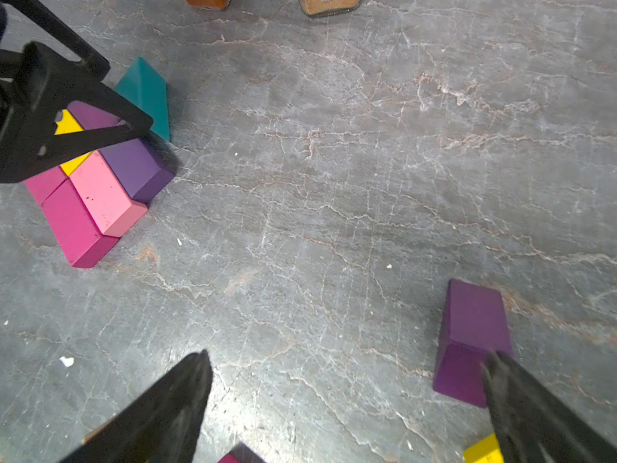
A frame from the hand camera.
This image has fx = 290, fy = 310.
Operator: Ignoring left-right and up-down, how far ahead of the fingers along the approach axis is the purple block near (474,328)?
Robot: 0.043 meters
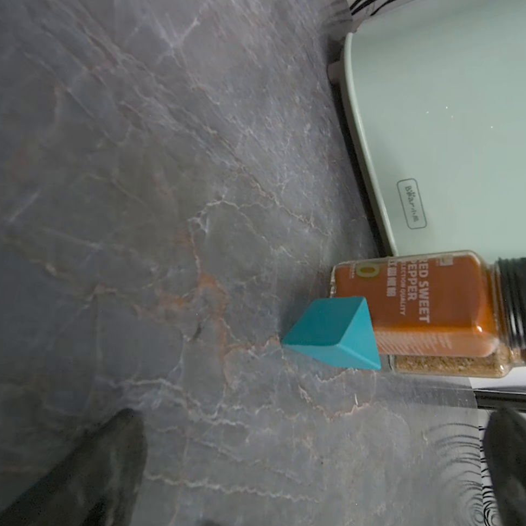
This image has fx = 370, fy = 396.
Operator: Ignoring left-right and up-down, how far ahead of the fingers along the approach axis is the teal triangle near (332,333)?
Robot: 0.060 meters
